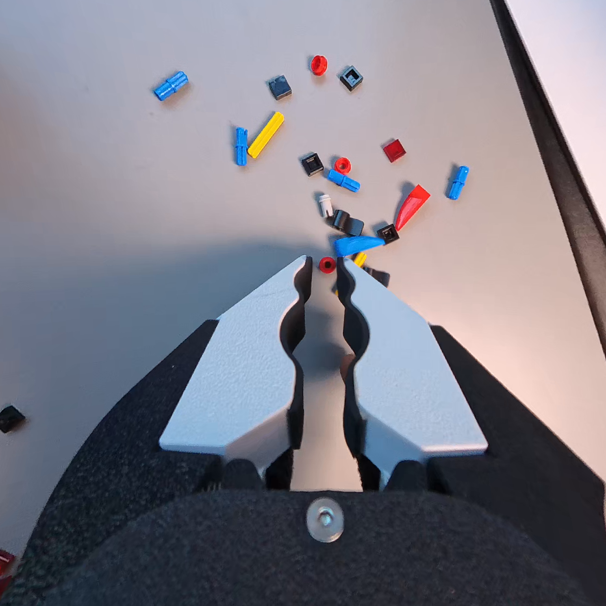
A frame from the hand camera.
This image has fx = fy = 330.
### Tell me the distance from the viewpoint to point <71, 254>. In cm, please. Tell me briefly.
15.2 cm or so.

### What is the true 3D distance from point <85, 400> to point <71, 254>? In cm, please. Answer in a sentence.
They're about 6.5 cm apart.

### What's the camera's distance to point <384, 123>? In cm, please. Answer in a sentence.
It's about 15.2 cm away.

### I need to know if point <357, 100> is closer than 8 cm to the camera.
No.

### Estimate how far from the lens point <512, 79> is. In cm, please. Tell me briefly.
Approximately 15.2 cm.

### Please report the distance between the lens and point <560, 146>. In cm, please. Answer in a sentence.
Its depth is about 15.6 cm.

